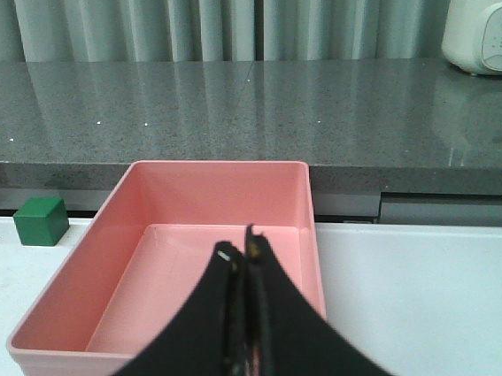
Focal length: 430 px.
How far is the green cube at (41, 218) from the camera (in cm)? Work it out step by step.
Real size ≈ 6.6 cm
Endpoints: (41, 197), (41, 245)
Size in pixels = 245 − 197 = 48 px
Distance from the camera = focal length × real size ÷ size in pixels = 430 × 6.6 ÷ 48 = 59.1 cm
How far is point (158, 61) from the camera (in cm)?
120.9
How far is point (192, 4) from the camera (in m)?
1.176
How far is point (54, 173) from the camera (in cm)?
63.6
